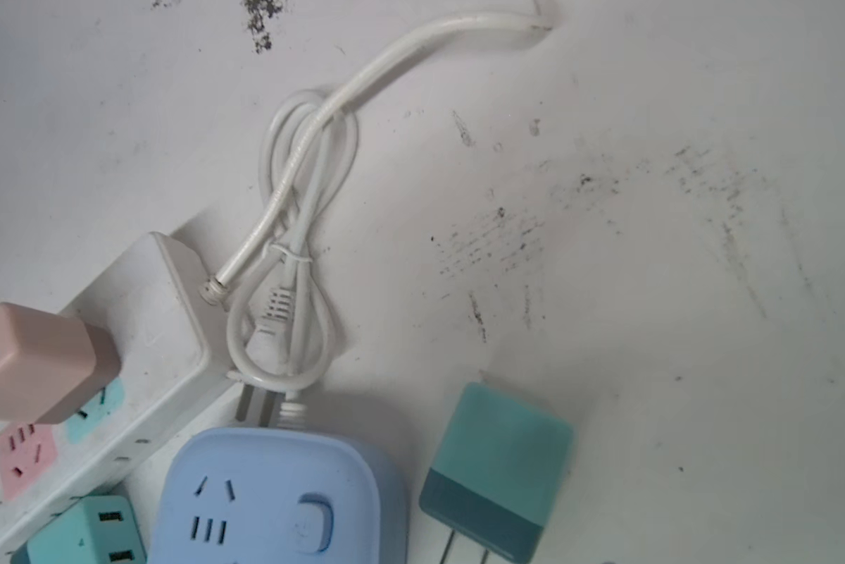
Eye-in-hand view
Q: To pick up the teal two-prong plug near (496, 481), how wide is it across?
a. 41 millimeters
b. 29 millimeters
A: a.
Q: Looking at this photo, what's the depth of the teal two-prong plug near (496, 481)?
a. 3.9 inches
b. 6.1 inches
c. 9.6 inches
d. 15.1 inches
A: b.
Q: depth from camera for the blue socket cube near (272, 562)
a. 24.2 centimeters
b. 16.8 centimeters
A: b.
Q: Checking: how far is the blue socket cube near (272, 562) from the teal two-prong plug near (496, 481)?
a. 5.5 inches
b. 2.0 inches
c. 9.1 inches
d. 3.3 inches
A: d.
